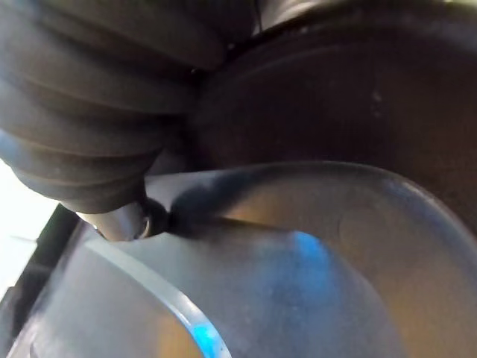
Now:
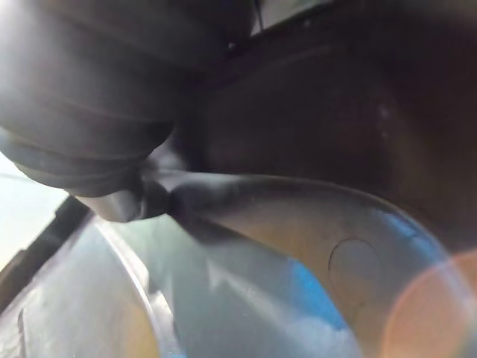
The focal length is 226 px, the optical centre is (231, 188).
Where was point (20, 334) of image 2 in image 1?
out of view
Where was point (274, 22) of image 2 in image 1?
moved
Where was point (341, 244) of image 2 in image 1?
moved
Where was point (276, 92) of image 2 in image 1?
moved
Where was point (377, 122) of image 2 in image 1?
moved
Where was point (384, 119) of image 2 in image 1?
moved
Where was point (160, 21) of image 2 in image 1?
on the gripper
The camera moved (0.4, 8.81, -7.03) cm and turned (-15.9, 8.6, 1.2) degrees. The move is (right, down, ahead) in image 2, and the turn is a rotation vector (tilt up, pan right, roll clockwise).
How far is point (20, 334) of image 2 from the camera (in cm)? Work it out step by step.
Match in image 1: out of view, so can't triangulate
Depth by eye ≈ 11.3 cm
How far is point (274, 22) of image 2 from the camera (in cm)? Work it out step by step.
Match in image 1: it moved, so can't triangulate
Depth by eye ≈ 6.1 cm
